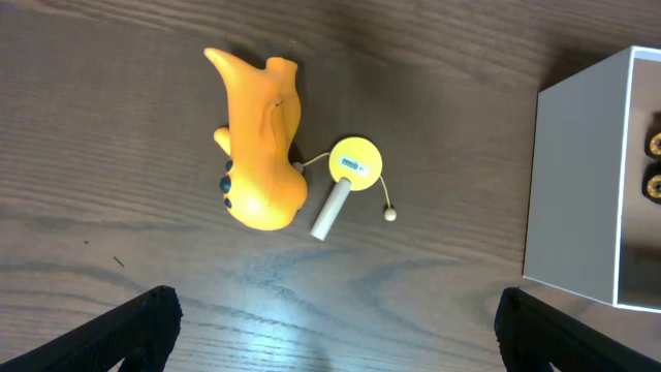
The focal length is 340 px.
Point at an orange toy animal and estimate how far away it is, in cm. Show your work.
Location: (262, 184)
Opposite edges: (251, 67), (265, 229)
Size in pixels = √((265 - 251)² + (229 - 67)²) = 163 px
Real size ≈ 12.9 cm
Distance = focal length × real size / size in pixels = 340 × 12.9 / 163 = 26.9 cm
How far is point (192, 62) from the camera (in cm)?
32.0
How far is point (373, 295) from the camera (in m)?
0.316
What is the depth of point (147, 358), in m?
0.083
